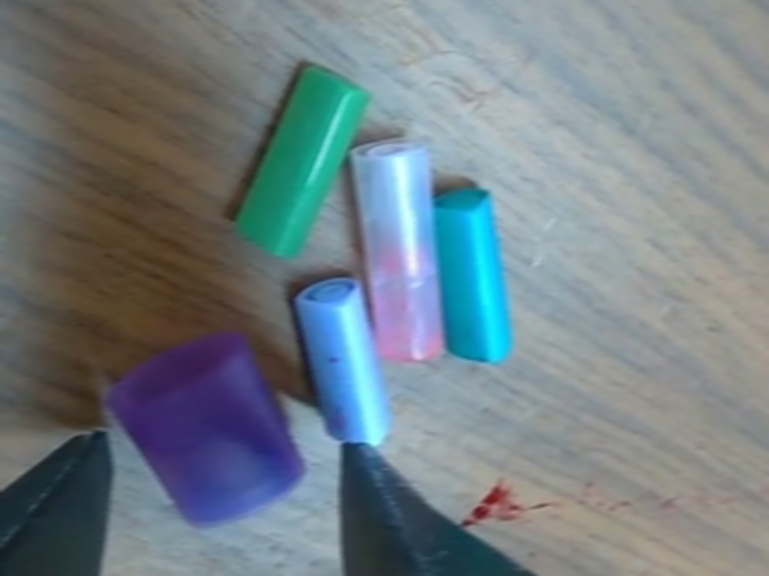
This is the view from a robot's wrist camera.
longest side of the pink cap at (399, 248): 1.6 inches
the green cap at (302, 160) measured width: 0.5 inches
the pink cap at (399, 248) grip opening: 0.5 inches
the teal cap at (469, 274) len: 1.3 inches
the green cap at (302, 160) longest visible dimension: 1.2 inches
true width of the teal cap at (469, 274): 0.4 inches
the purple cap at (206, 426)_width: 1.0 inches
